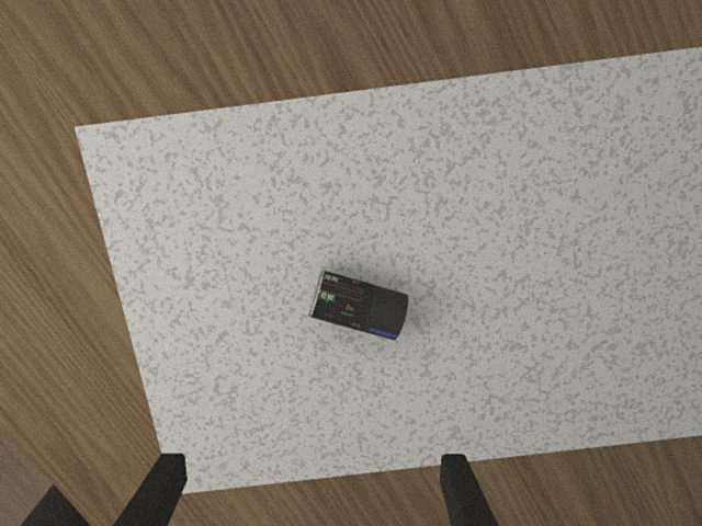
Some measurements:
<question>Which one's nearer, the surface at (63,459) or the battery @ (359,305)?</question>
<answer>the battery @ (359,305)</answer>
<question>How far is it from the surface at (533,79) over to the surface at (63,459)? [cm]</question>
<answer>44.2 cm</answer>
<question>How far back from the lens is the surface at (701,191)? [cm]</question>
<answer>33.7 cm</answer>
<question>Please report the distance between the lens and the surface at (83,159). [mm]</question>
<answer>325 mm</answer>
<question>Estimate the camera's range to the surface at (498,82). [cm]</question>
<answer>31.6 cm</answer>
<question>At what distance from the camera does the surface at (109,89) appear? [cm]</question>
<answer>31.5 cm</answer>
